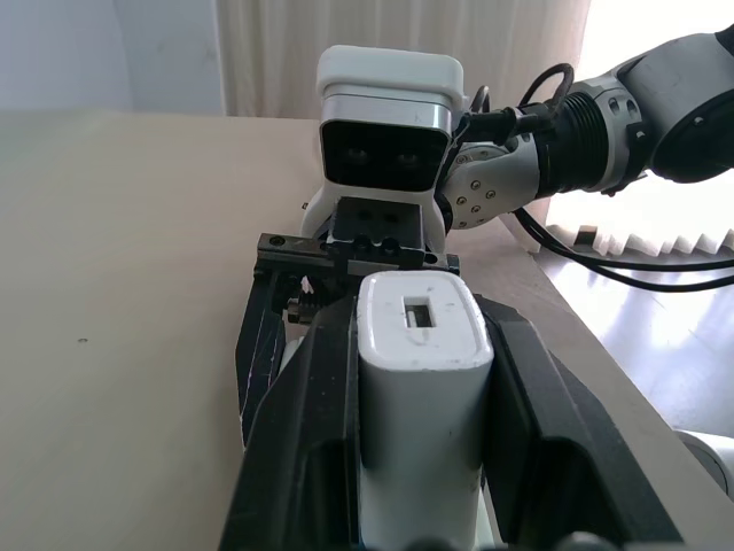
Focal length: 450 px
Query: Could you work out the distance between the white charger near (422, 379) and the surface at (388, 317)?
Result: 1.5 centimetres
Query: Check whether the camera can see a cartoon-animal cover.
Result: no
